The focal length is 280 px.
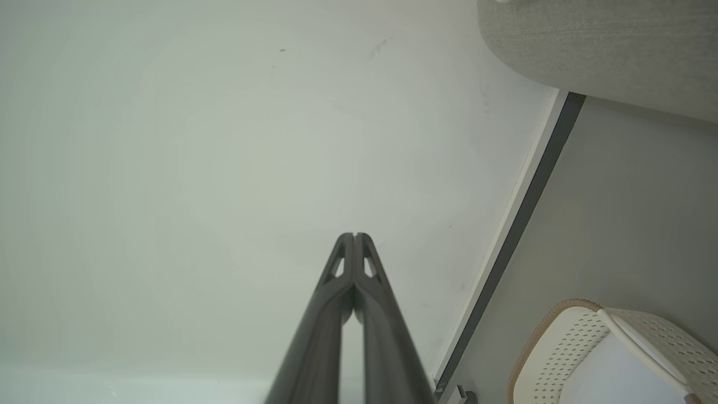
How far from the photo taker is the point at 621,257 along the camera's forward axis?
0.420 meters

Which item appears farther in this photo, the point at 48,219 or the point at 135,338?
the point at 135,338

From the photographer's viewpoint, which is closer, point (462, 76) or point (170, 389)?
point (462, 76)

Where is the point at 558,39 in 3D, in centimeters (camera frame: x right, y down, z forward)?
(19.0, -17.3, 25.1)

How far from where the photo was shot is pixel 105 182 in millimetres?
563

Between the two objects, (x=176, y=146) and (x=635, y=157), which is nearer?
(x=635, y=157)

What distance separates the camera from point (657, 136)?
0.400 metres

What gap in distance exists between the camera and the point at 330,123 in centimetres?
55.5

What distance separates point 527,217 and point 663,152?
0.275 m

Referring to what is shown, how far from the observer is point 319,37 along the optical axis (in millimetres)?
490

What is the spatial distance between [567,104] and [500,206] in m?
0.248

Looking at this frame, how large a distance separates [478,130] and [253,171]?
482mm

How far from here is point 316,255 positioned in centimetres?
69.1

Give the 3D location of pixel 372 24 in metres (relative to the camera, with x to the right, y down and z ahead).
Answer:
(0.028, -0.353, 0.487)

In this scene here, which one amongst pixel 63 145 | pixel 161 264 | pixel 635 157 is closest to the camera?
pixel 635 157

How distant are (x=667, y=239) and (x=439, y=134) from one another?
0.397m

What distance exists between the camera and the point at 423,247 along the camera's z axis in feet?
2.313

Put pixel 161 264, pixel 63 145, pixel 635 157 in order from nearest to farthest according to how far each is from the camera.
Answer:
1. pixel 635 157
2. pixel 63 145
3. pixel 161 264

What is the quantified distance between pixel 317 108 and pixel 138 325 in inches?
29.67

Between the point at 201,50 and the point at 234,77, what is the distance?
6.6 cm

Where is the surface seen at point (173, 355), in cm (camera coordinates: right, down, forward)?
(-54.2, 39.0, 80.6)

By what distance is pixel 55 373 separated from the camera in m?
0.748

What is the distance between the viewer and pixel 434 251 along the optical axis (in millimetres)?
713
